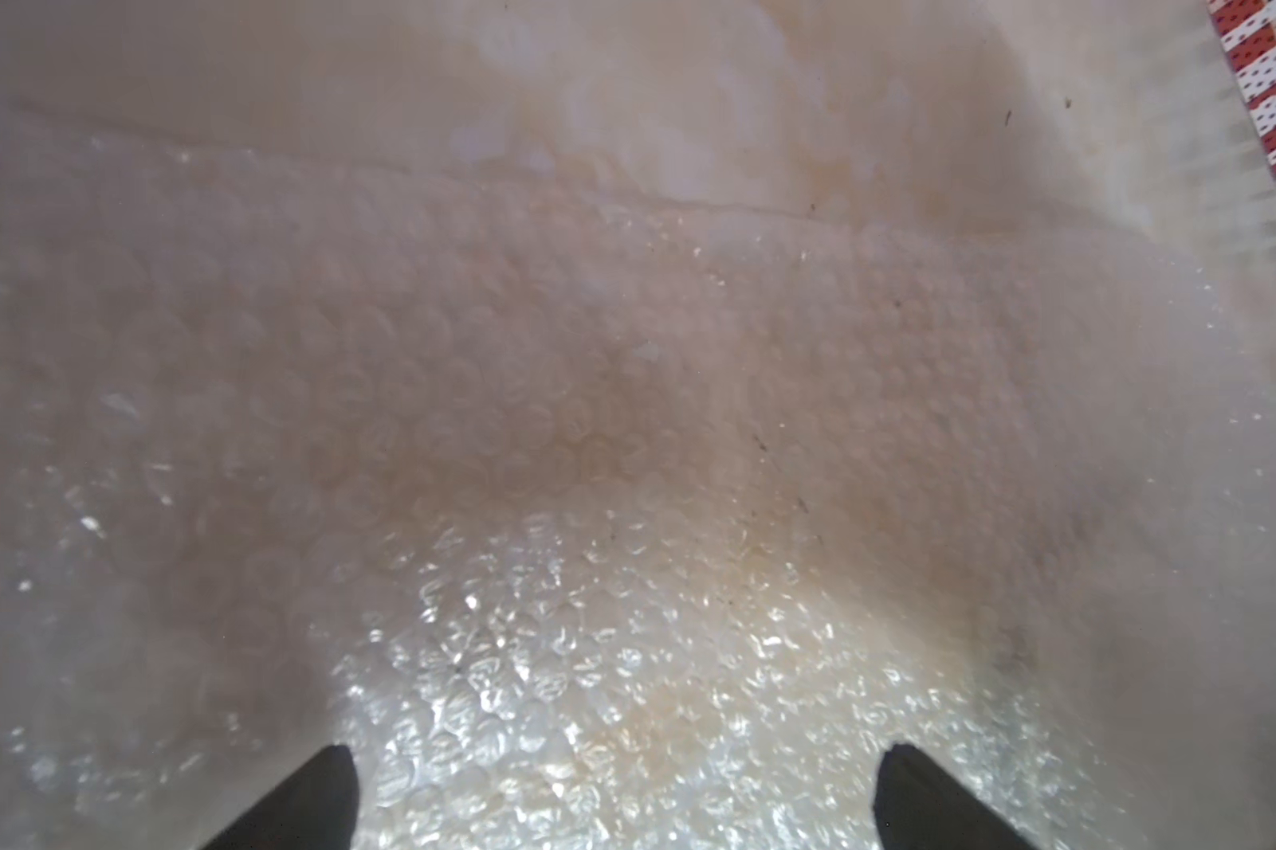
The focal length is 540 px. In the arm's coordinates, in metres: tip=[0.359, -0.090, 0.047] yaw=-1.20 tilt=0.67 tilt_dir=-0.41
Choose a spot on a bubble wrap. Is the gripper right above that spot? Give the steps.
Bubble wrap: pixel (585, 645)
Going straight down, the gripper lands at: (537, 697)
Error right in the picture ≈ 0.013 m
Error up in the picture ≈ 0.010 m
Picture right, in the arm's axes = (cos(yaw), sin(yaw)) = (cos(-1.20), sin(-1.20)) = (0.362, -0.932)
Picture up, in the arm's axes = (-sin(yaw), cos(yaw)) = (0.932, 0.362)
Move = error right · picture right + error up · picture up = 0.013 · (0.362, -0.932) + 0.010 · (0.932, 0.362) = (0.014, -0.008) m
Target = tip + move = (0.359, -0.090) + (0.014, -0.008) = (0.373, -0.098) m
Distance to move = √(0.014² + (-0.008)²) = 0.016 m
Lined up (within 0.02 m)? 0.016 < 0.02, so yes
